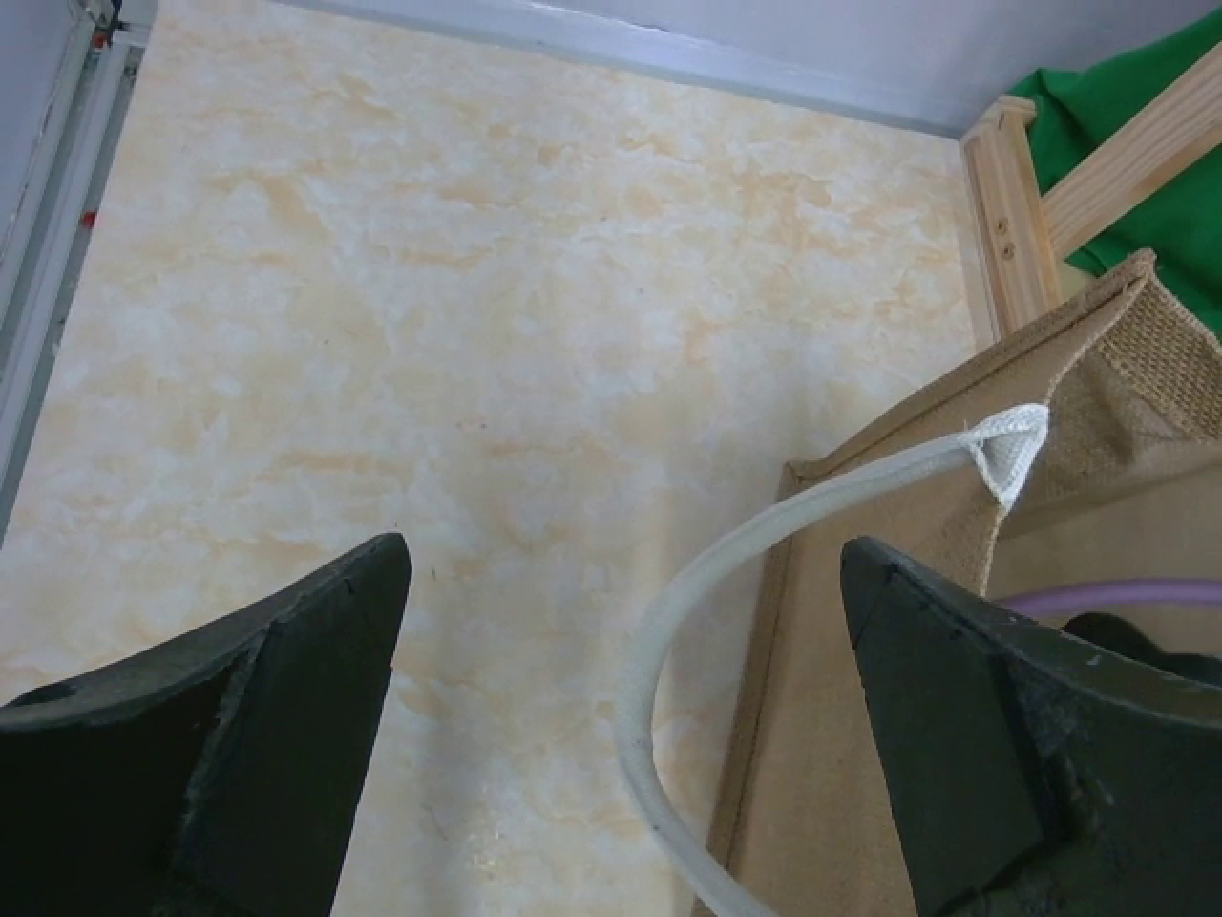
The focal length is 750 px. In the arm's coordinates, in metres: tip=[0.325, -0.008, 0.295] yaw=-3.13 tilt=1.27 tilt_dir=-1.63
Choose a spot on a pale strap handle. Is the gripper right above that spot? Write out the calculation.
Pale strap handle: pixel (1003, 447)
Where the gripper would land: (523, 687)
Gap right in the picture ~ 0.120 m
Gap up in the picture ~ 0.047 m
Picture right, in the arm's axes = (cos(yaw), sin(yaw)) = (cos(-3.13), sin(-3.13)) = (-1.000, -0.012)
Picture up, in the arm's axes = (-sin(yaw), cos(yaw)) = (0.012, -1.000)
Move = gap right * picture right + gap up * picture up = 0.120 * (-1.000, -0.012) + 0.047 * (0.012, -1.000) = (-0.119, -0.048) m
Target = tip + move = (0.325, -0.008) + (-0.119, -0.048) = (0.206, -0.056) m
Distance to move = sqrt((-0.119)**2 + (-0.048)**2) = 0.128 m
Lined up (within 0.02 m)? 0.128 >= 0.02, so no
